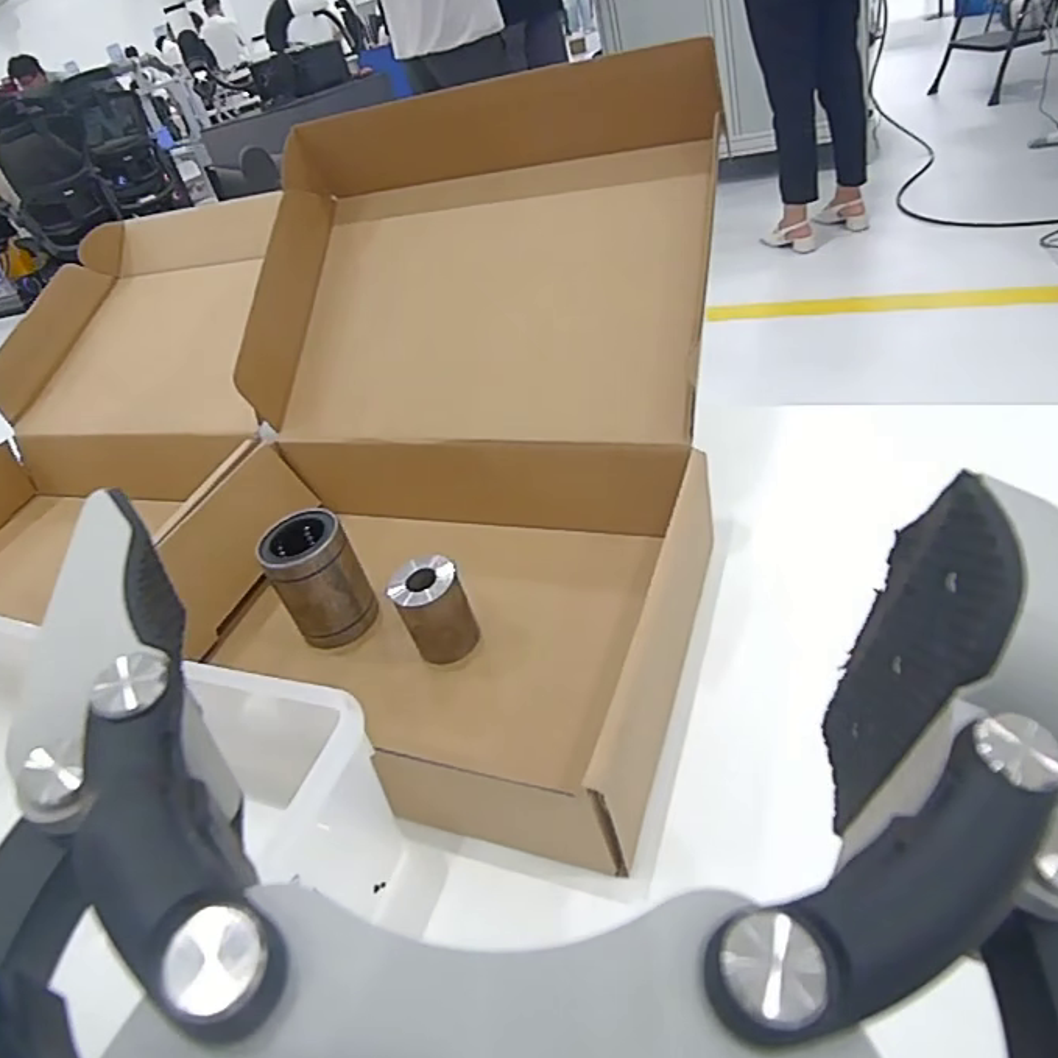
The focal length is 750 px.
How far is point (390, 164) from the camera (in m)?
0.551
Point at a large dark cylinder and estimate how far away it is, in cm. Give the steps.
Position in the image: (312, 586)
Edge pixels: (288, 517), (347, 644)
Apparent size = sqrt((347 - 288)^2 + (644 - 517)^2) = 140 px
True size ≈ 8.4 cm
Distance = focal length * true size / apparent size = 750 * 8.4 / 140 = 45.0 cm
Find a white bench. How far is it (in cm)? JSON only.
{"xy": [782, 561], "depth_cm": 42.3}
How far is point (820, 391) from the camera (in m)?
1.612
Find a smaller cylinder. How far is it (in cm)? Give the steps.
Position in the image: (433, 605)
Edge pixels: (409, 561), (465, 658)
Apparent size = sqrt((465 - 409)^2 + (658 - 561)^2) = 112 px
True size ≈ 6.2 cm
Distance = focal length * true size / apparent size = 750 * 6.2 / 112 = 41.5 cm
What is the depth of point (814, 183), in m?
2.176
